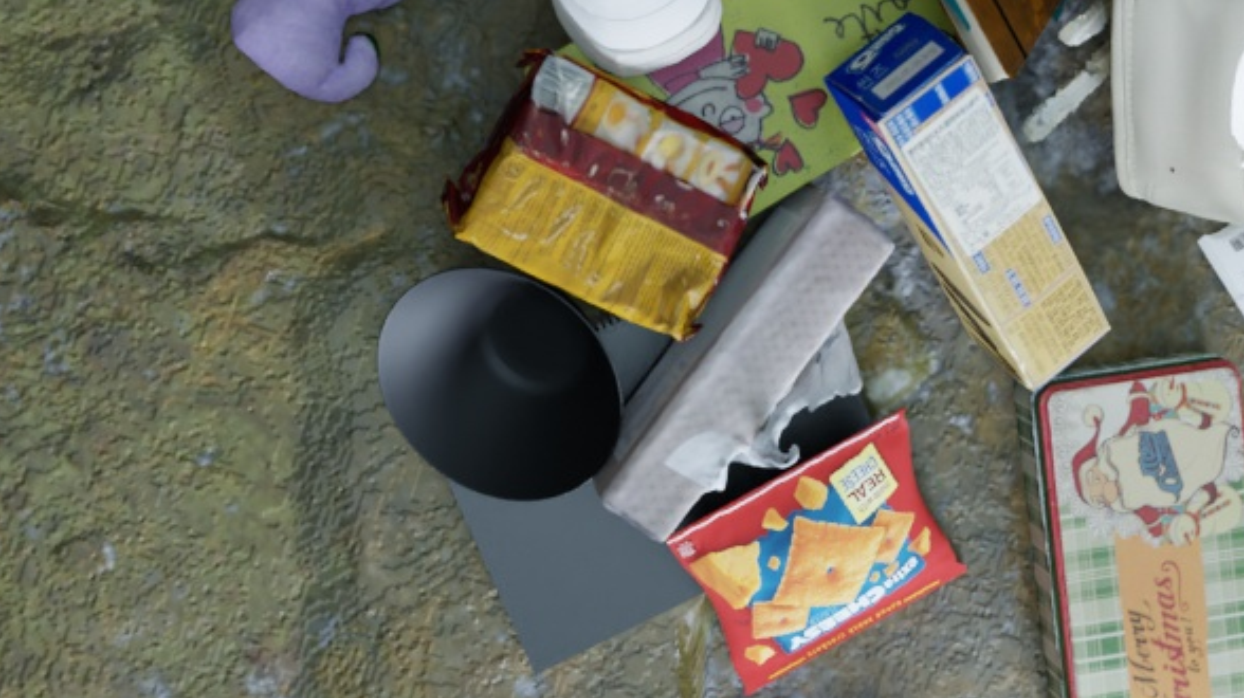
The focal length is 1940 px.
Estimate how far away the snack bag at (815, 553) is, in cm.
96.2
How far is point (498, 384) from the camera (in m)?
0.905
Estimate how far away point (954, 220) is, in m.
0.916
